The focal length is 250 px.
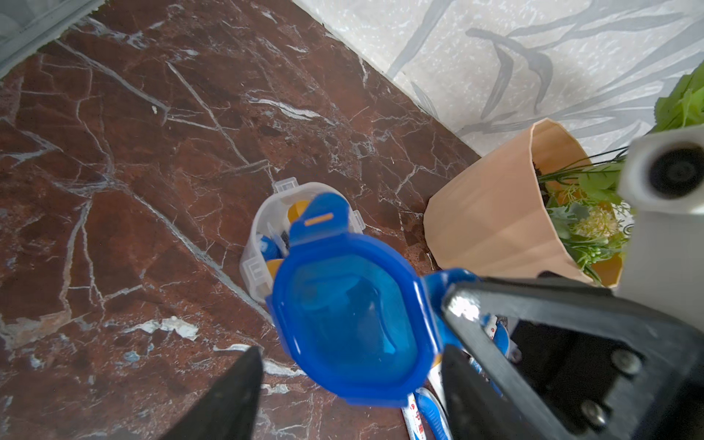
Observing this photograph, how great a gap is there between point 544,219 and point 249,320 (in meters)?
0.313

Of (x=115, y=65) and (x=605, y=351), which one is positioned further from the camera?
(x=115, y=65)

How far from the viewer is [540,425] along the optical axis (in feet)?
0.302

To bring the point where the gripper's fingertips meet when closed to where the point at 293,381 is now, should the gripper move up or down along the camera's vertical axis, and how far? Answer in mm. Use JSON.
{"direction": "down", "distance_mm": 110}

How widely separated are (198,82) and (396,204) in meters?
0.308

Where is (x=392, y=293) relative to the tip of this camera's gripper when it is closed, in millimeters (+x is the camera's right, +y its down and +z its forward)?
(18, -21, 10)

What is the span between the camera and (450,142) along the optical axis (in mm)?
527

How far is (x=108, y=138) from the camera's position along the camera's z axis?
24.1 cm

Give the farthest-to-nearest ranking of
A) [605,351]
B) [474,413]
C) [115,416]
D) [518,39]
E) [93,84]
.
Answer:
1. [518,39]
2. [93,84]
3. [115,416]
4. [605,351]
5. [474,413]

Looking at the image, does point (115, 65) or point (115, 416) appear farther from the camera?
point (115, 65)

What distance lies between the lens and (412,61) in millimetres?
477

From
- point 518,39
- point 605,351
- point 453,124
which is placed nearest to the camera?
point 605,351

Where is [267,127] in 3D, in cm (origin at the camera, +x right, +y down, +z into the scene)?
(-11.0, -11.5, 32.7)

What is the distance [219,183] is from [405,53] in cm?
40.9

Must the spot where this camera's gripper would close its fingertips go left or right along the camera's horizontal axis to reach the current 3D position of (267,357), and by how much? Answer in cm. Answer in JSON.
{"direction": "left", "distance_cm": 8.6}

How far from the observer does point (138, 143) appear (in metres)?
0.252

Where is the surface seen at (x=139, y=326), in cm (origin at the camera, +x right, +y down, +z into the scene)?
(-18.4, 8.8, 21.6)

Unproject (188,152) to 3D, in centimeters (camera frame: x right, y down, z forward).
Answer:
(-17.8, -6.9, 27.2)

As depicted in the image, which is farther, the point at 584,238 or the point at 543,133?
the point at 543,133

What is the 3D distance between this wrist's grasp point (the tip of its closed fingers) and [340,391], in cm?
2.4

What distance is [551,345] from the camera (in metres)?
0.113

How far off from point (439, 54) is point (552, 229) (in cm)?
36.8

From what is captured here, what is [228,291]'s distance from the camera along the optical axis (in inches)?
10.06

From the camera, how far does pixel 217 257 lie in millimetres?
259

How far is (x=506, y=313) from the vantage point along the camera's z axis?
9.6cm

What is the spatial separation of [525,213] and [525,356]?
7.08 inches

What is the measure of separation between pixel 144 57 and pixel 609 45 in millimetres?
649
